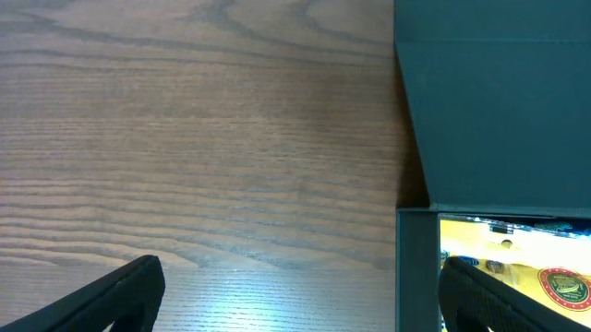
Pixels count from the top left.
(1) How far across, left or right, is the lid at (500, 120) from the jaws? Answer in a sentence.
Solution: I'd say 16.0cm right.
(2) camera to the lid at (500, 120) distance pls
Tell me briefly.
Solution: Depth: 23.4cm.
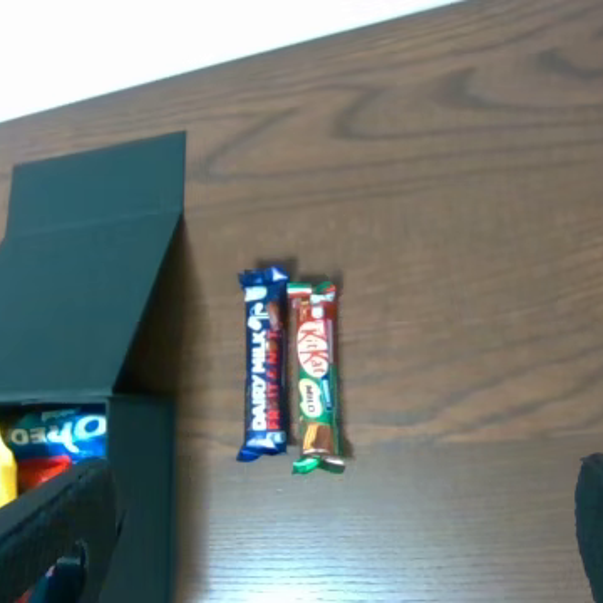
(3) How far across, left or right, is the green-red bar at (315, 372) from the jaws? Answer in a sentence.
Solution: I'd say 1.8cm left.
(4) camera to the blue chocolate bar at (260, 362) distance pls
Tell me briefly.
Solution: Depth: 40.9cm.
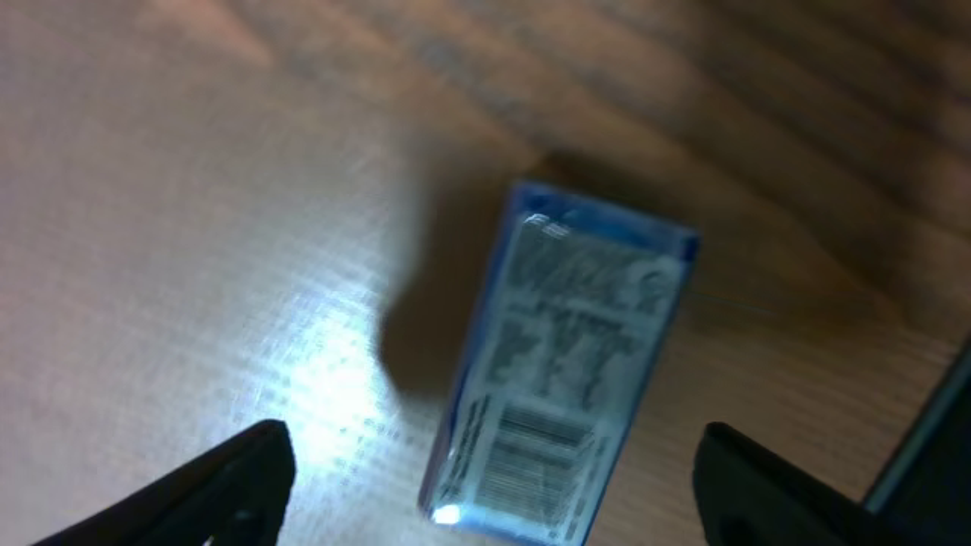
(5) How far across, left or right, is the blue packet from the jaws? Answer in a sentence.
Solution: I'd say 1.7cm right.
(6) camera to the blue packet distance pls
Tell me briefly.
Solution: Depth: 10.0cm.
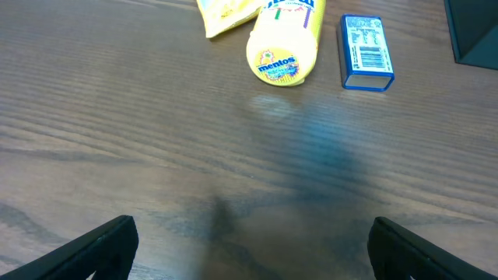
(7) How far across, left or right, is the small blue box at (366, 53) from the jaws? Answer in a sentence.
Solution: I'd say 10.1cm right.
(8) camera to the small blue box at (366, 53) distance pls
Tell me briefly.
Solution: Depth: 21.9cm.
